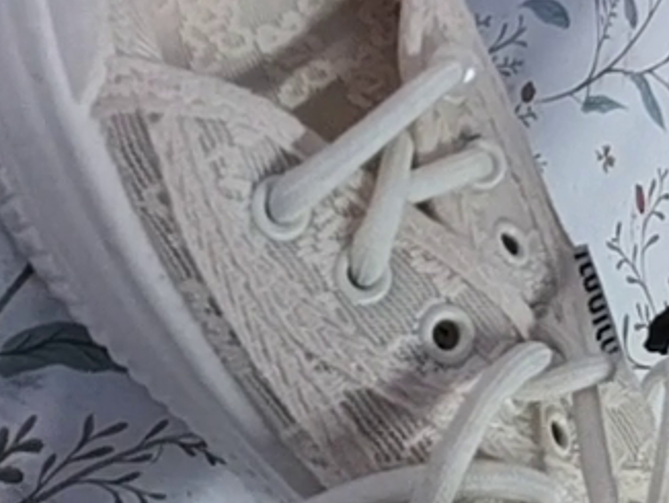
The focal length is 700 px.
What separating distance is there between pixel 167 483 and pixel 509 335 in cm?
7.4

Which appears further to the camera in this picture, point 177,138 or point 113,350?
point 113,350

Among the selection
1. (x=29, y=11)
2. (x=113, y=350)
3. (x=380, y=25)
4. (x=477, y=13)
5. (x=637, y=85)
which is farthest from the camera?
(x=637, y=85)

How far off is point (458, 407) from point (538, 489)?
1.8 cm

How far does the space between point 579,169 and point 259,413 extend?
0.162 metres

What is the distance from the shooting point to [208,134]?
0.295 ft

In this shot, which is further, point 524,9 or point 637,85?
point 637,85

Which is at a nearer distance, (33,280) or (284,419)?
(284,419)

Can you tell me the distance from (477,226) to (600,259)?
0.127m

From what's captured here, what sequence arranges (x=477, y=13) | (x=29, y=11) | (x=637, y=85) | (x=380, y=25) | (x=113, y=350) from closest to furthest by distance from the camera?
(x=29, y=11), (x=113, y=350), (x=380, y=25), (x=477, y=13), (x=637, y=85)

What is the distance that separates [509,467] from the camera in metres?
0.095

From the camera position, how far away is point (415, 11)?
113mm

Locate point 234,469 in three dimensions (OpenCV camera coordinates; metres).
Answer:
(-0.017, 0.037, 0.115)

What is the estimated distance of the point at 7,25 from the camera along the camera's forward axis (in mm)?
84

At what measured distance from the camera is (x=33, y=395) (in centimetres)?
12.0

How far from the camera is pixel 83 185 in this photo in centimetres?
8.9

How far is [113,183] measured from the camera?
8.8cm

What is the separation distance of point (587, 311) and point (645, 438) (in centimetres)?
2.7

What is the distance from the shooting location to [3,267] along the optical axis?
0.119 metres

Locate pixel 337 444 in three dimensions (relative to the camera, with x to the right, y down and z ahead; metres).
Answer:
(0.000, 0.027, 0.096)

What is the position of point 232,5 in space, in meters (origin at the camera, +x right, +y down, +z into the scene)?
(-0.018, -0.040, 0.111)

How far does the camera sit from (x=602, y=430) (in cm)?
10.3
